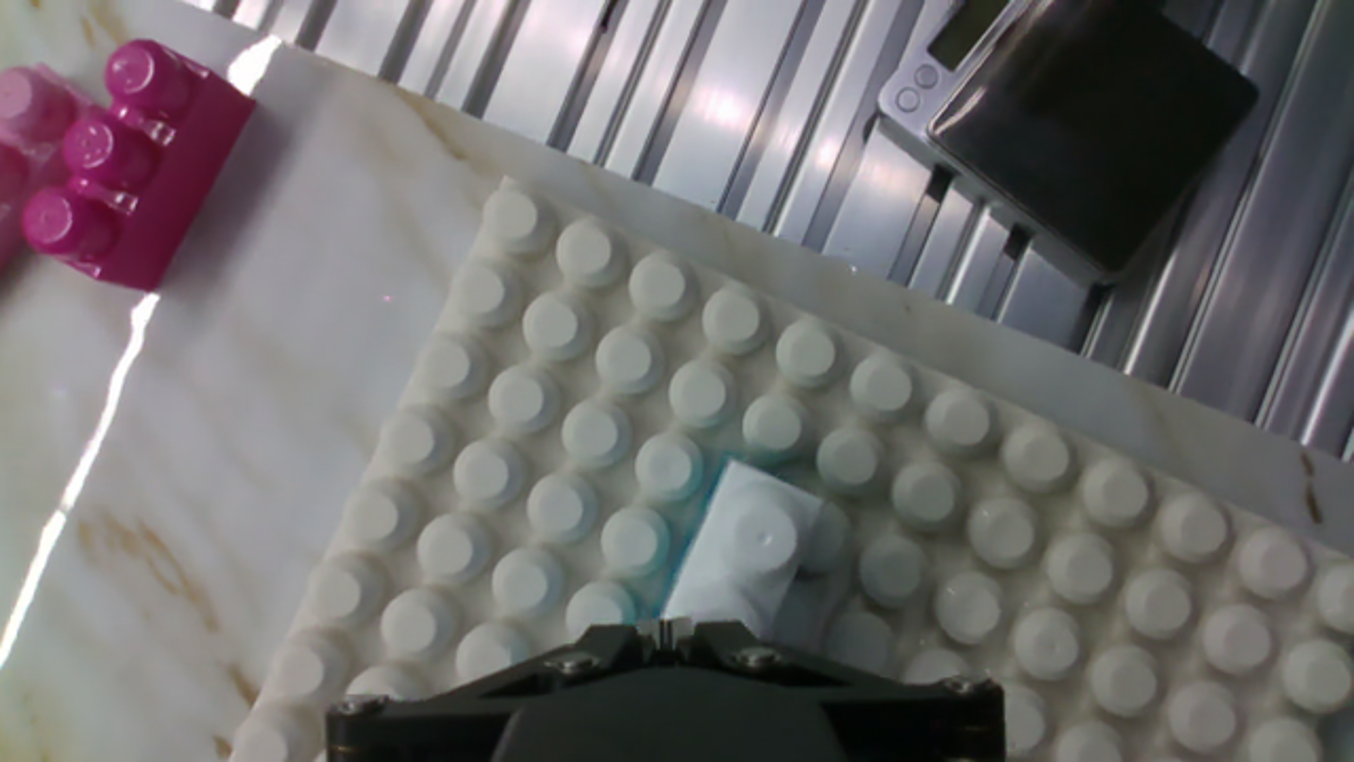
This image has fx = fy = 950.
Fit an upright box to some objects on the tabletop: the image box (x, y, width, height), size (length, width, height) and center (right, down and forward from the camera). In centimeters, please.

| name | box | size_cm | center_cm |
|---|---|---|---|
| magenta toy brick | [23, 40, 231, 250] | [9.1, 3.1, 5.9] | [-21.3, -8.5, 38.7] |

